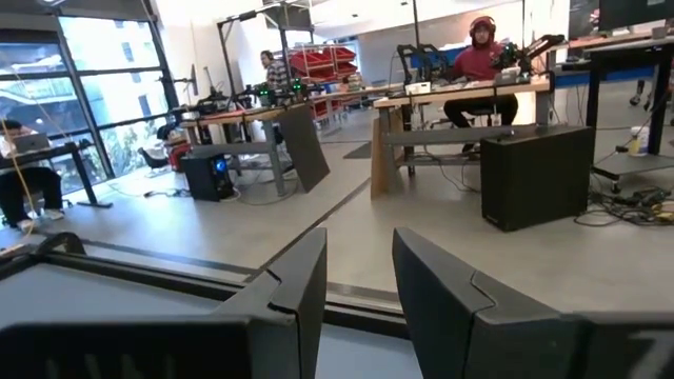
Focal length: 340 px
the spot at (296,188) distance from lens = 3811 millimetres
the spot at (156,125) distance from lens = 5178 millimetres
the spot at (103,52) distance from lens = 4595 millimetres
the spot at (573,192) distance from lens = 2231 millimetres
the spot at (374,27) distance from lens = 4869 millimetres
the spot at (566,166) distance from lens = 2161 millimetres
